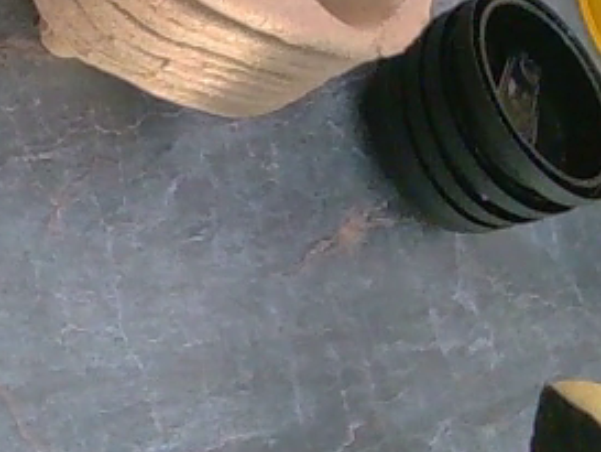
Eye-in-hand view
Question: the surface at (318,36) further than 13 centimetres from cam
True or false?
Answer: true

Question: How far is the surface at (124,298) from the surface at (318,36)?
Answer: 11.1 centimetres

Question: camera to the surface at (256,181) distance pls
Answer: 32.2 centimetres

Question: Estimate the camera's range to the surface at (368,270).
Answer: 35.0 centimetres

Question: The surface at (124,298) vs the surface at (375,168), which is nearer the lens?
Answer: the surface at (124,298)

